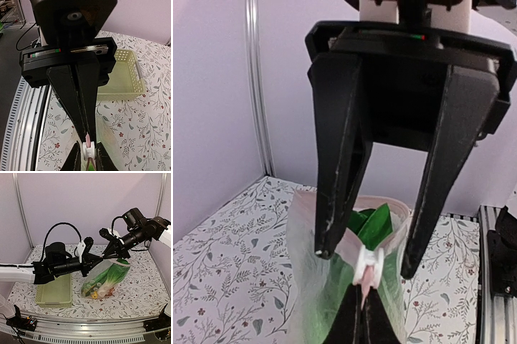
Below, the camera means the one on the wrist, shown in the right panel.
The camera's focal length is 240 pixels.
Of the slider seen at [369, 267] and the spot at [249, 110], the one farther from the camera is the spot at [249, 110].
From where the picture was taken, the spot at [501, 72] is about 0.090 metres away.
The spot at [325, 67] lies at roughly 0.092 metres from the camera.
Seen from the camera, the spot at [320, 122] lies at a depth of 0.090 metres.
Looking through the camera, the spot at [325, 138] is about 0.090 metres away.
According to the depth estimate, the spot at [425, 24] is 0.099 metres from the camera.
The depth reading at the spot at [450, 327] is 0.333 metres.
